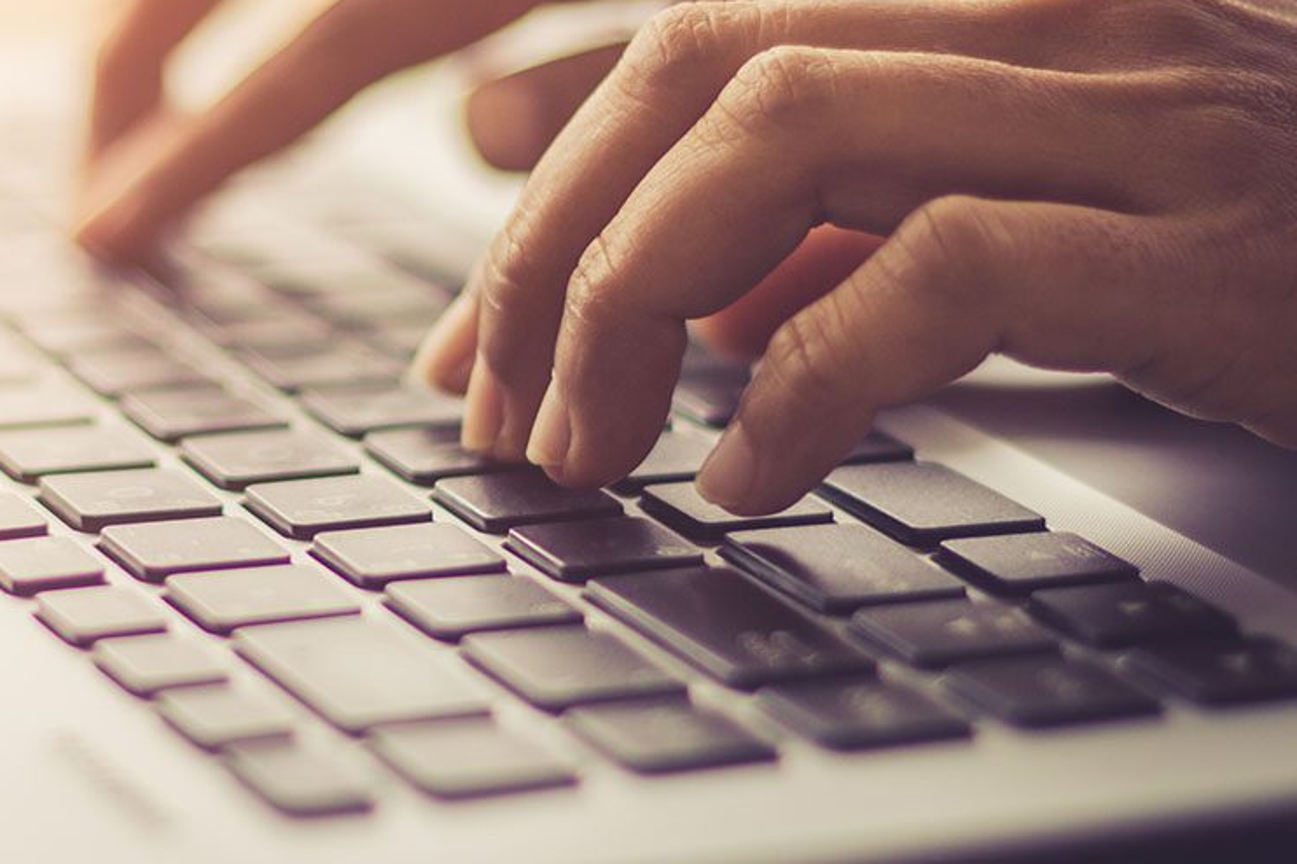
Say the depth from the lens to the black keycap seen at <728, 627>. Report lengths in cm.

27.2 centimeters

